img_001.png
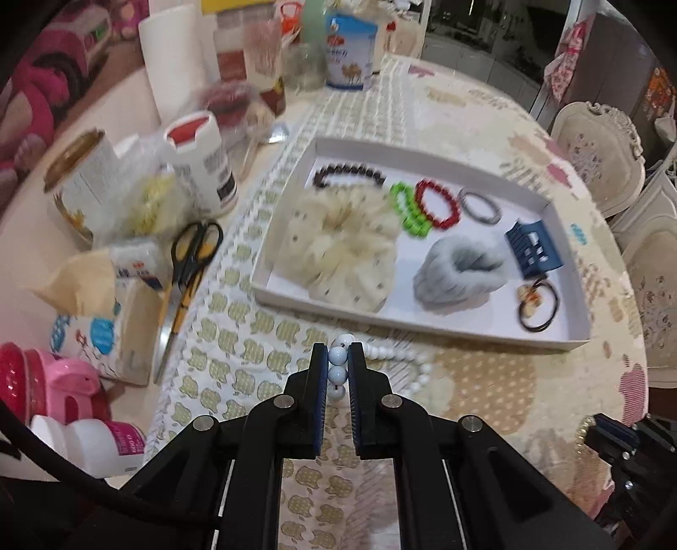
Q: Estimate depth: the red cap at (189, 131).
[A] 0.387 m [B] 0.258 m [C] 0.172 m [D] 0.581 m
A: C
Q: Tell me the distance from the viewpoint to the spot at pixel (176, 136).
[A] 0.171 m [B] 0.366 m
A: A
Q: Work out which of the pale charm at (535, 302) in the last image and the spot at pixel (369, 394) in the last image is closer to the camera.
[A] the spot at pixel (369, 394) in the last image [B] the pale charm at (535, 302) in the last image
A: A
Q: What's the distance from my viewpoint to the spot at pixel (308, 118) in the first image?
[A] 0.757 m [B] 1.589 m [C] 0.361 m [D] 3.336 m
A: C
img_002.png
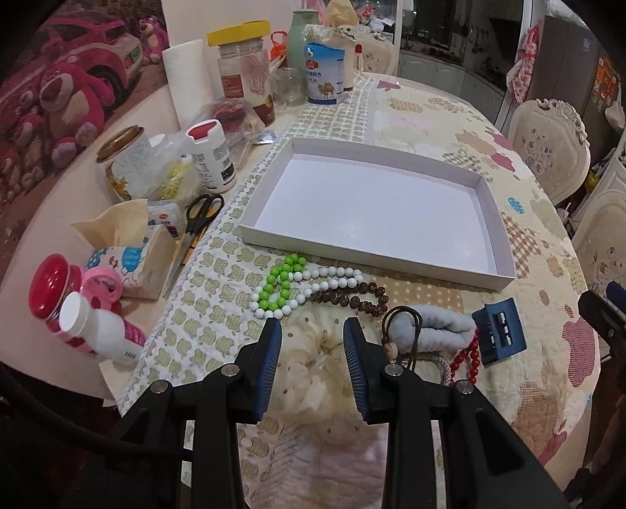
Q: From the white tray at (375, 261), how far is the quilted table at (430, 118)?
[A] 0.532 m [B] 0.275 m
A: A
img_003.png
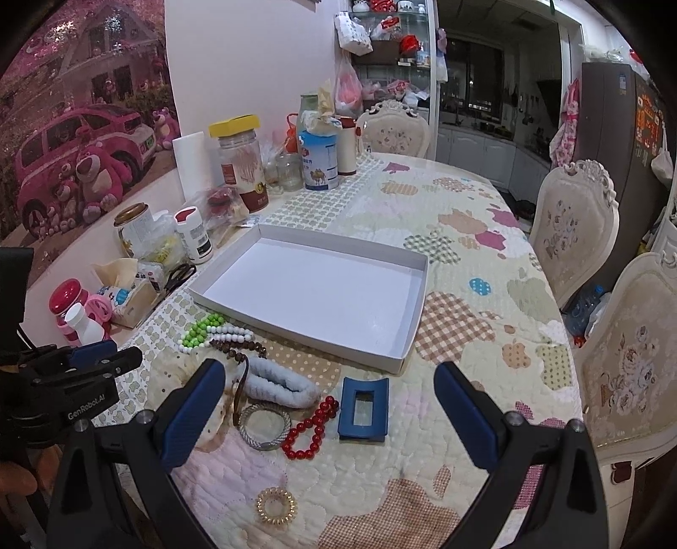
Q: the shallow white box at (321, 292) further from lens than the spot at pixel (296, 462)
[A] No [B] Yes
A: B
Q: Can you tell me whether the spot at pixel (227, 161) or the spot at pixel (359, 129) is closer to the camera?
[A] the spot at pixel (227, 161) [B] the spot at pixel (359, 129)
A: A
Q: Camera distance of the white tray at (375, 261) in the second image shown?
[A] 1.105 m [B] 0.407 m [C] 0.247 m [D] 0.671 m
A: C
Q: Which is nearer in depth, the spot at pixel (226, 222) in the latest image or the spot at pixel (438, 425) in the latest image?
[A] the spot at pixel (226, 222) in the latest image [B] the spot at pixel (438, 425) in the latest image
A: B
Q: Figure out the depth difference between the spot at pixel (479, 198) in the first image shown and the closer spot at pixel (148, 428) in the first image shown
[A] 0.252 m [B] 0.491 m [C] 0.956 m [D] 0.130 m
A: D
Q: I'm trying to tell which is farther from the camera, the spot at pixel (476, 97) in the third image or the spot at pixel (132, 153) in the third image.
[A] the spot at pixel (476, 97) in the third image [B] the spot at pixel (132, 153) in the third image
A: A
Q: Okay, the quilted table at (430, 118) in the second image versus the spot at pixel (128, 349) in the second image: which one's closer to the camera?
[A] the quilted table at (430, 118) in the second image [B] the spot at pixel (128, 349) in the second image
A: B
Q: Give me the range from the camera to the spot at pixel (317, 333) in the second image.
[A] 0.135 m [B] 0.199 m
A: B
